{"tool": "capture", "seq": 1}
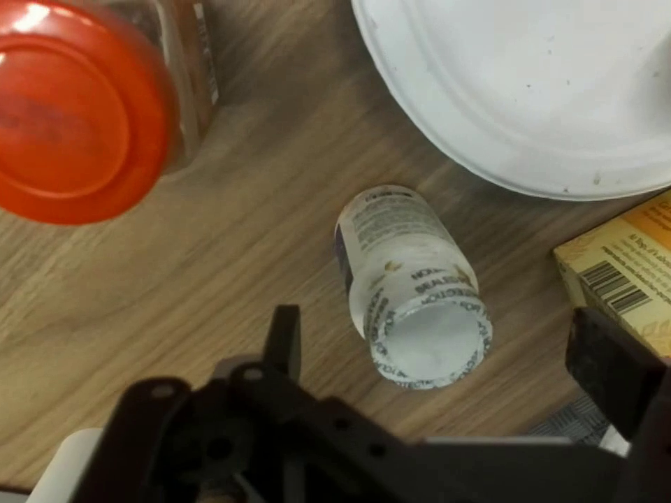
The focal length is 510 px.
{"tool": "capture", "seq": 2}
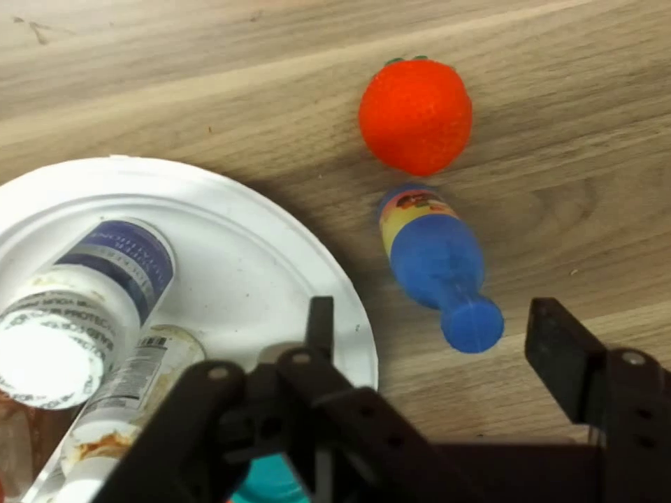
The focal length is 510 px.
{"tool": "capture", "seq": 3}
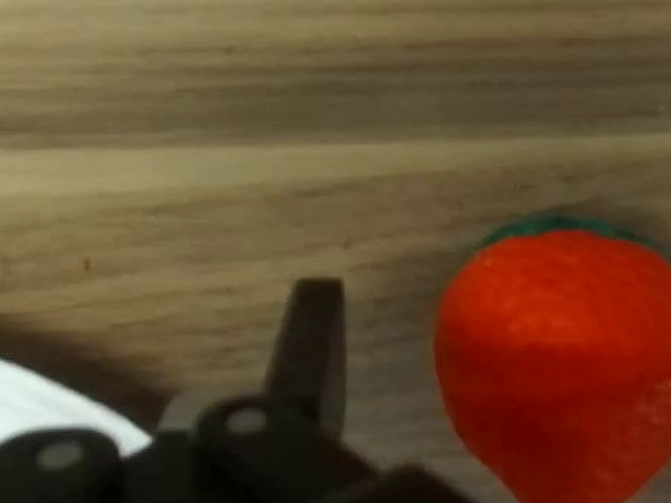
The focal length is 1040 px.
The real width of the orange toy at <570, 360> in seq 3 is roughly 45 mm.
